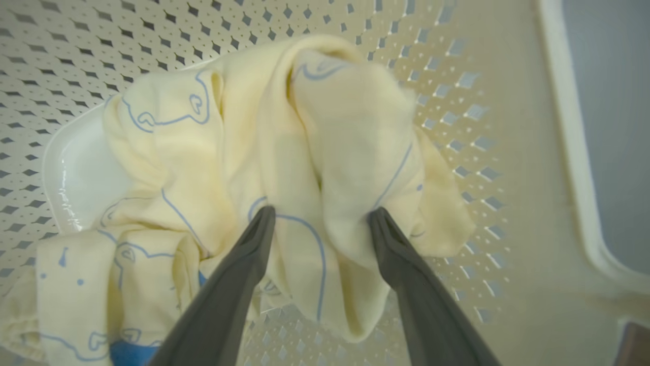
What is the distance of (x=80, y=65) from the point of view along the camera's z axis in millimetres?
128

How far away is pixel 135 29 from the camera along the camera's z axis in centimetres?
11.9

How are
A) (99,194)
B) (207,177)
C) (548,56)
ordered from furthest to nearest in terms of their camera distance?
(548,56) > (99,194) > (207,177)

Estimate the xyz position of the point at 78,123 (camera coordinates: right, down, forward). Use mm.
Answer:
(-169, -36, 166)

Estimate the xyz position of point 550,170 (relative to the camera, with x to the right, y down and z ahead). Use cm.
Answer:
(20.5, -0.5, 22.1)

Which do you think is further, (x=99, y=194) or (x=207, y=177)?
(x=99, y=194)

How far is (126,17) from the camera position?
0.367ft

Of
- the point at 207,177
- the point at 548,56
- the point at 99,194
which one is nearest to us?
the point at 207,177

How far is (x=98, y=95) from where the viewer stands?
0.154 meters

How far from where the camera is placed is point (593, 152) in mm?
230

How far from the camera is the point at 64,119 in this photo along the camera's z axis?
15.7 centimetres

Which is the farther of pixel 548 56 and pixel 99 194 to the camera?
pixel 548 56

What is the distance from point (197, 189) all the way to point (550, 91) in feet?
0.981

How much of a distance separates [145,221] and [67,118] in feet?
0.325

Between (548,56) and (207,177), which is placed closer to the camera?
(207,177)

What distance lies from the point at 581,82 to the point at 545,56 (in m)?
0.053

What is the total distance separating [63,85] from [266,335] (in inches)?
7.81

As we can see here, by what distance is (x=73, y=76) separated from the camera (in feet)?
0.435

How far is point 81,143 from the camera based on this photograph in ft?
0.582

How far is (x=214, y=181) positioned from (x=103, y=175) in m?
0.123

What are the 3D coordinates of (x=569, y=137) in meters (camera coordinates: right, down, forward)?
(0.232, -0.036, 0.229)

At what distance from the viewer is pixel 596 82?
228 mm

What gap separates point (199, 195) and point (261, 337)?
112 millimetres
